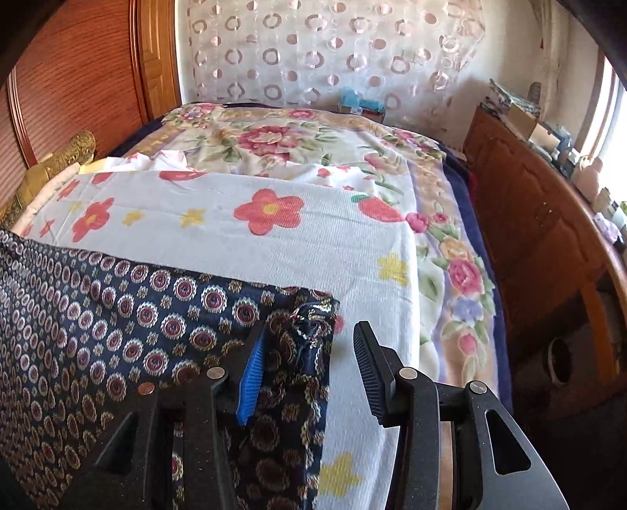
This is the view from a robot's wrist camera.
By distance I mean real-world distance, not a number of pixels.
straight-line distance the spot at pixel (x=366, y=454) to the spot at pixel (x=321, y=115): 125.8 cm
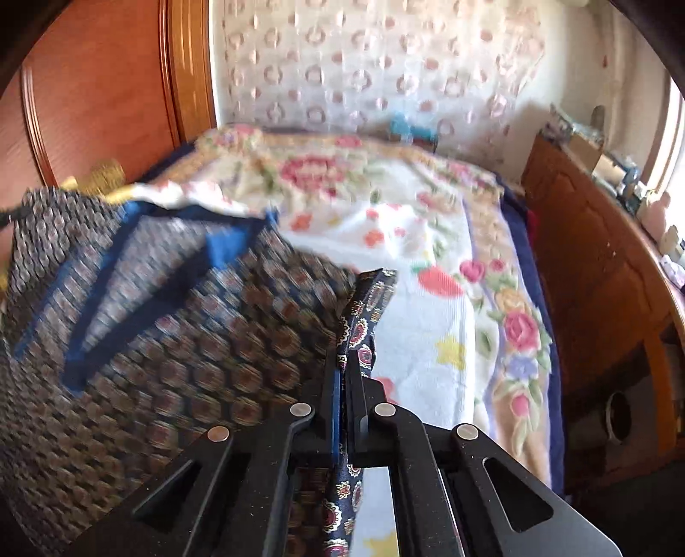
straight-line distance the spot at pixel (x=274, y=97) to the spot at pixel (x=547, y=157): 188.9 cm
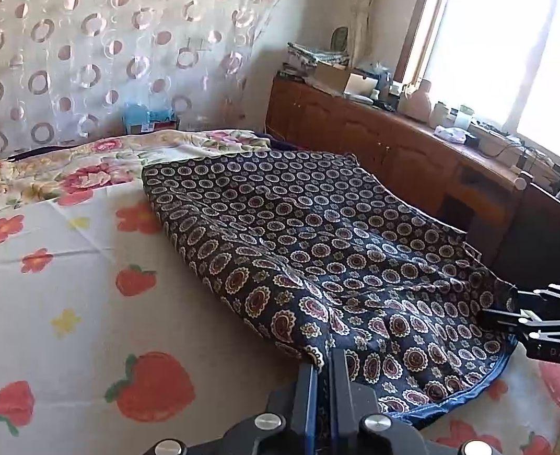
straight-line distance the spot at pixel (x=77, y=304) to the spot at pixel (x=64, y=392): 7.2 cm
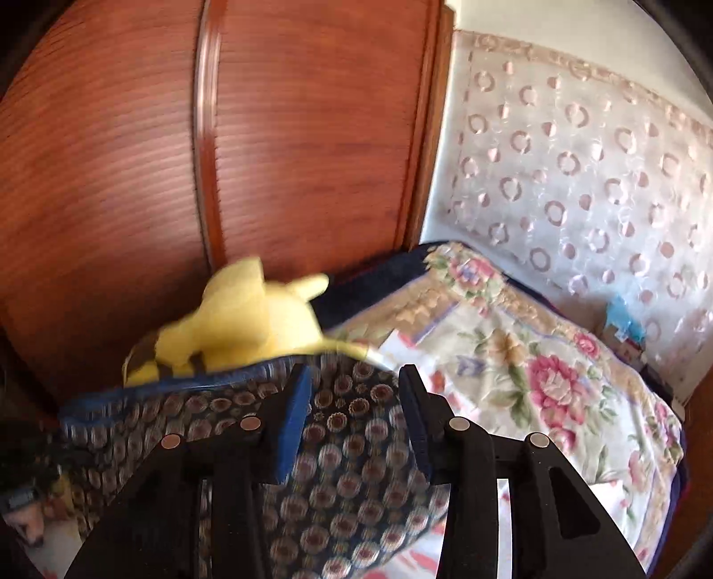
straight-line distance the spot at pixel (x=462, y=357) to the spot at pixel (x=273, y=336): 52.1 cm
